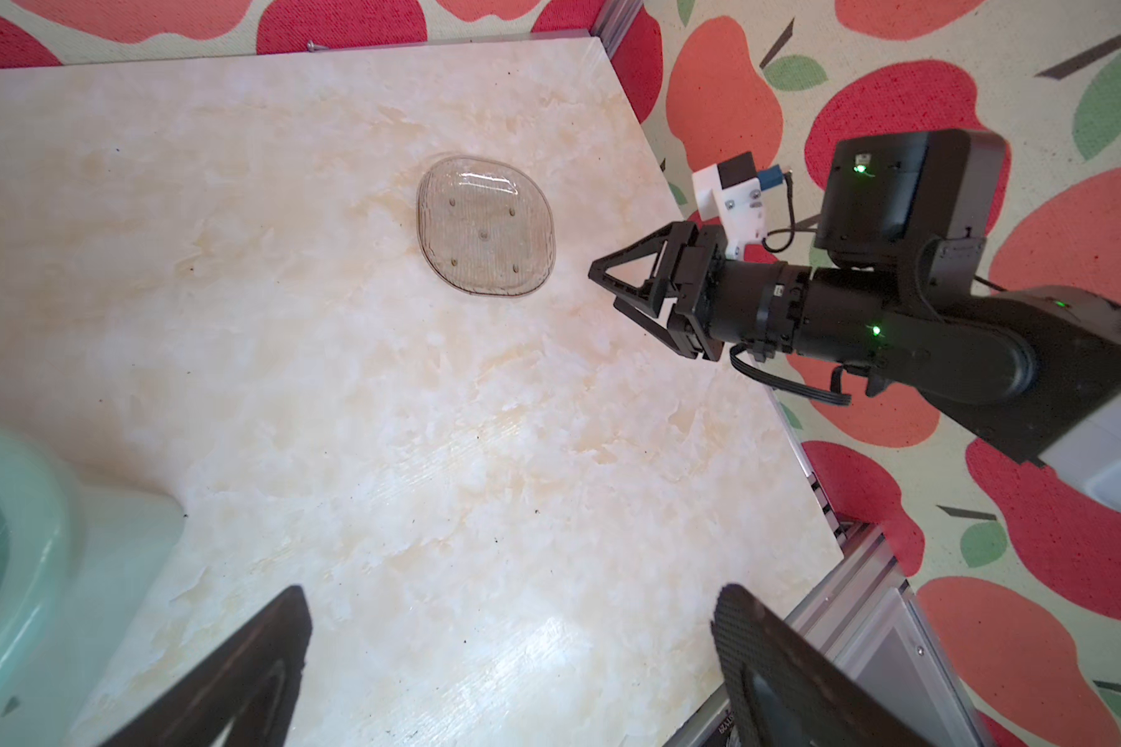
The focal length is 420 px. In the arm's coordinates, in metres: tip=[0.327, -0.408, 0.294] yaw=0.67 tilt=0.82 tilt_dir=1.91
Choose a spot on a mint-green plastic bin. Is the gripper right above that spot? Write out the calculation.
Mint-green plastic bin: at (47, 546)
Going straight down, the gripper lands at: (398, 532)
Gap right in the image ≈ -0.127 m
Gap up in the image ≈ 0.010 m, after correcting for the viewing angle (in raw pixels, the point is below the landing spot)
Image right, in the arm's axes = (cos(yaw), sin(yaw)) = (cos(0.67), sin(0.67)) = (0.784, 0.621)
Image up, in the arm's axes = (-sin(yaw), cos(yaw)) = (-0.621, 0.784)
Move = gap right × image right + gap up × image up = -0.127 × (0.784, 0.621) + 0.010 × (-0.621, 0.784) = (-0.106, -0.071) m
Goal = tip + move = (0.327, -0.408) + (-0.106, -0.071) = (0.221, -0.479) m
Distance to move = √((-0.106)² + (-0.071)²) = 0.128 m
Lined up (within 0.02 m)? 0.128 ≥ 0.02, so no
